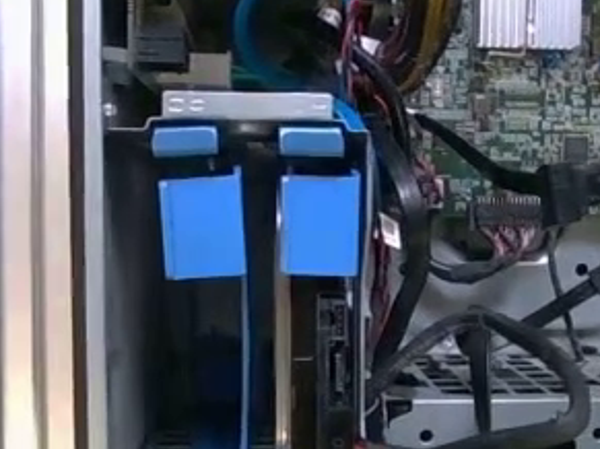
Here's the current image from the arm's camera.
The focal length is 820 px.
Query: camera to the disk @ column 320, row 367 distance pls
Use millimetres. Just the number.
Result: 220
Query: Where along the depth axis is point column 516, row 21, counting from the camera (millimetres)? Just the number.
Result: 346
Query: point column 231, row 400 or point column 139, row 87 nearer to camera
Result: point column 139, row 87
